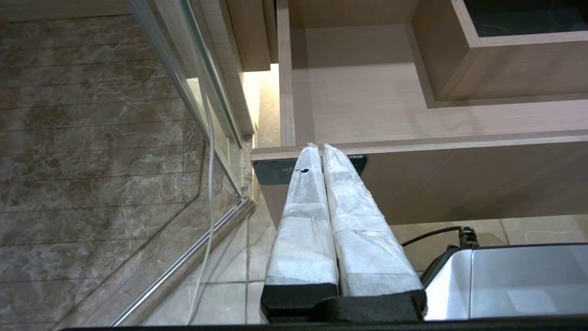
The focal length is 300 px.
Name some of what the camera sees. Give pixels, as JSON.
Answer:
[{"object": "small dark label", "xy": [276, 173]}]

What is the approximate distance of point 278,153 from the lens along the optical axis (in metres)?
0.242
